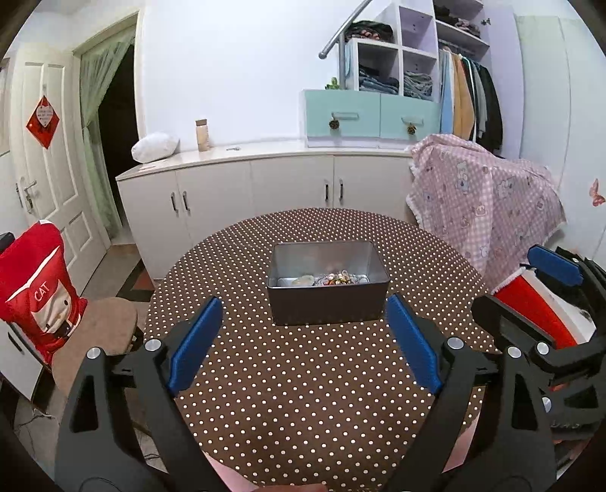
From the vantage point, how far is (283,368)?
22.4 cm

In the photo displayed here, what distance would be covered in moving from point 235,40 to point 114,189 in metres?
1.868

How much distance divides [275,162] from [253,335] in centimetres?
84.7

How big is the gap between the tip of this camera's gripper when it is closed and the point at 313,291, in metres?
0.124

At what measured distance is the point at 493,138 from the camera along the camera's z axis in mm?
953

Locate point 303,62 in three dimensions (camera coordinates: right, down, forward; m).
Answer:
(-0.008, -1.039, 1.142)

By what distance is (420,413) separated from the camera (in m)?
0.161

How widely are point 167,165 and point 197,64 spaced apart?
0.744 meters

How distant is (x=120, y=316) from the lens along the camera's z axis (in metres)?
0.571

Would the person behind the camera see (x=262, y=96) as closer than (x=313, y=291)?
No

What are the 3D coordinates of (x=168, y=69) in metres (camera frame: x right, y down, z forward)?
(-0.883, -1.072, 1.045)

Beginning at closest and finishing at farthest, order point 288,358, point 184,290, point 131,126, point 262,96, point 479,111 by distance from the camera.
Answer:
point 288,358
point 184,290
point 479,111
point 262,96
point 131,126

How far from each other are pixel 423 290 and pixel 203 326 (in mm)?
327

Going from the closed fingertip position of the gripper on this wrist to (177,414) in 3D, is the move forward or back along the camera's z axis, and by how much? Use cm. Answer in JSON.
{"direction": "back", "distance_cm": 8.9}

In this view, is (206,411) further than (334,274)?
No

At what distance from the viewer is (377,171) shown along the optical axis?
3.414 ft

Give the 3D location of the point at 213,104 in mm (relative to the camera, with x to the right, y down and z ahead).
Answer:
(-566, -810, 1223)

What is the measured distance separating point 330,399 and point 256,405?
0.241 feet

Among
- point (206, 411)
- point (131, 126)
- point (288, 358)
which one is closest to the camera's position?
point (206, 411)

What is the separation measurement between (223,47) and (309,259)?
57.61 inches

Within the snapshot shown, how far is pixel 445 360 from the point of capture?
0.205 ft

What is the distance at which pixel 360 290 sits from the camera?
0.830ft

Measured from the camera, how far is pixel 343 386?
0.202 metres

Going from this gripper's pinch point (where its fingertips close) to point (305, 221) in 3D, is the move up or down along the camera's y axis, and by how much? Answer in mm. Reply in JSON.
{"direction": "up", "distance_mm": 63}

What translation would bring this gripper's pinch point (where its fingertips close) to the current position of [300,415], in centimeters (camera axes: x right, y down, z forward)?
(-0.3, 13.9, 4.5)

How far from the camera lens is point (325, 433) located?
0.513 ft
